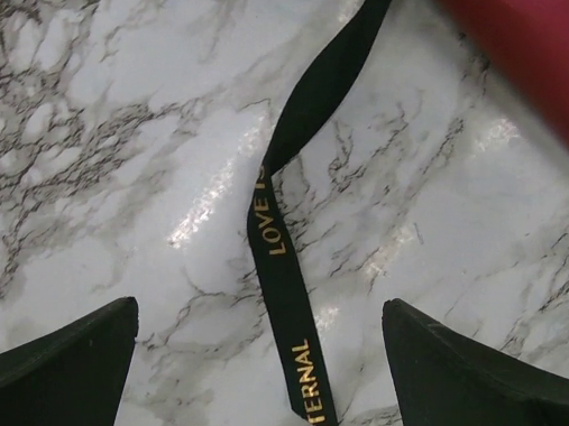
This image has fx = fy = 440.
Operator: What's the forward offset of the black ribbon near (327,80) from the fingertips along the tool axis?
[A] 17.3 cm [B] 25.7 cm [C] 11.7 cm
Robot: [C] 11.7 cm
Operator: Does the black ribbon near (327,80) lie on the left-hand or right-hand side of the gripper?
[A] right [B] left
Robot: [A] right
